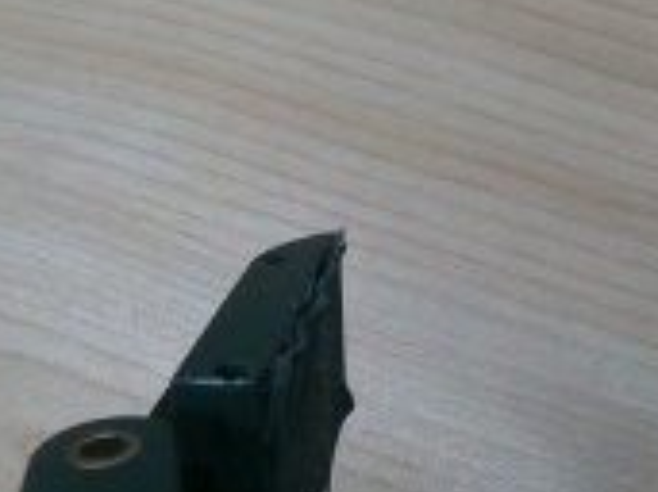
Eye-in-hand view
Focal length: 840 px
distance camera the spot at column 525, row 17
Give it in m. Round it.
approximately 0.17 m
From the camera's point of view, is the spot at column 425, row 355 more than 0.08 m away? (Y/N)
Y
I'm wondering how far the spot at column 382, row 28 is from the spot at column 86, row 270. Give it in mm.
approximately 77 mm
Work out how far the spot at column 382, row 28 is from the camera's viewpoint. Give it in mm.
approximately 178 mm
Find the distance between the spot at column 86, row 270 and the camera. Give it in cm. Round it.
approximately 16 cm
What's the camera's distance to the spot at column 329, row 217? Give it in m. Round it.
approximately 0.16 m
